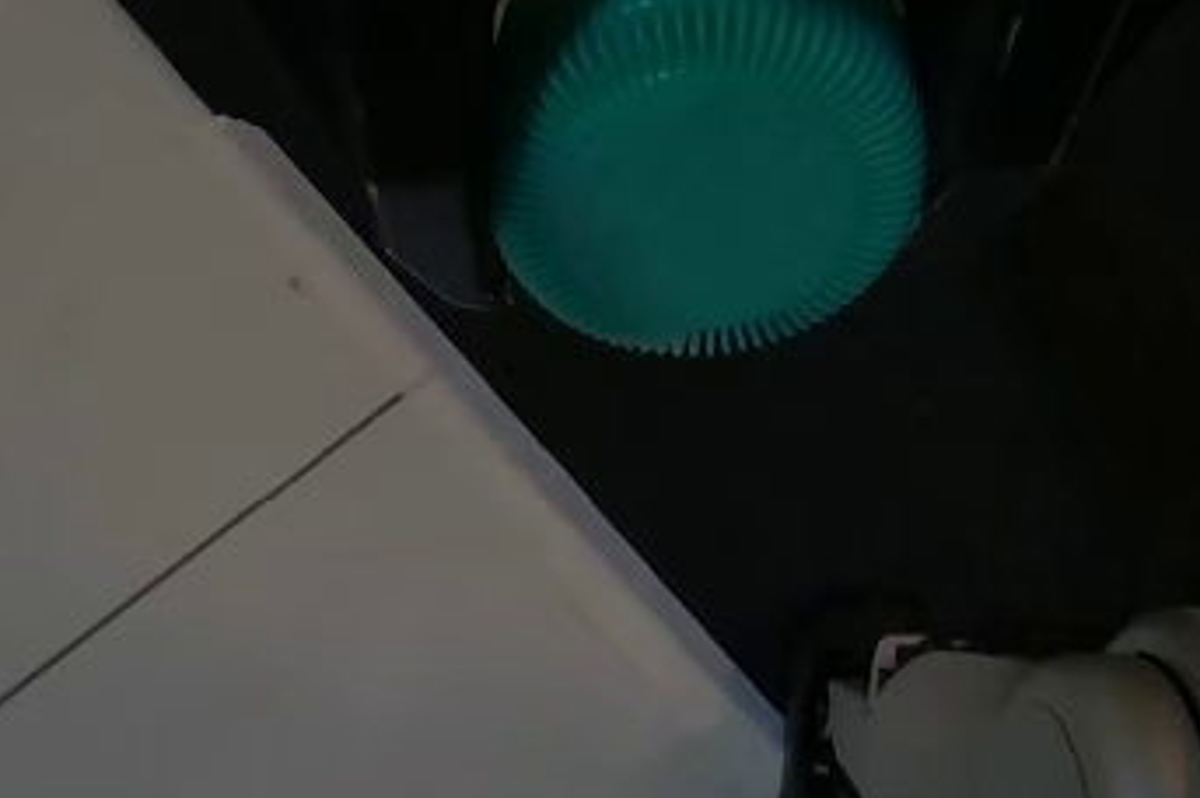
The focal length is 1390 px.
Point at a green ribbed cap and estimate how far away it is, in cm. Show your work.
Pixel: (711, 138)
Edge pixels: (505, 115), (918, 115)
Size in pixels = 918 - 505 = 413 px
True size ~ 2.4 cm
Distance from the camera = focal length * true size / size in pixels = 1390 * 2.4 / 413 = 8.1 cm
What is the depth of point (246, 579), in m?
0.593
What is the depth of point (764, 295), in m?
0.089
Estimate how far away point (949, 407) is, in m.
0.621
